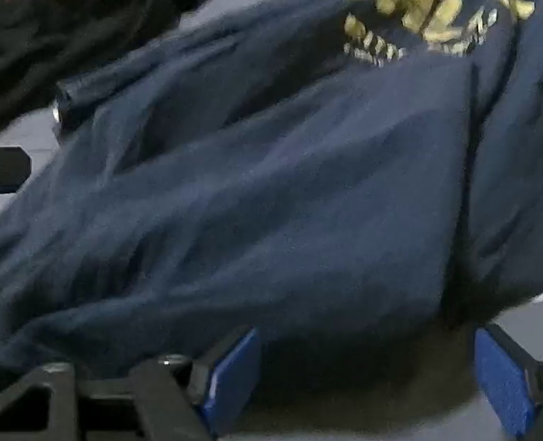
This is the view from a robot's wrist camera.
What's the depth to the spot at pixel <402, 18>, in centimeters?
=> 40.7 cm
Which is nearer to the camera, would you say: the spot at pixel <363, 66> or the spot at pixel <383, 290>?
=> The spot at pixel <383, 290>
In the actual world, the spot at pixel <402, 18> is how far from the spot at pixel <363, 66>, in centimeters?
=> 6.5 cm
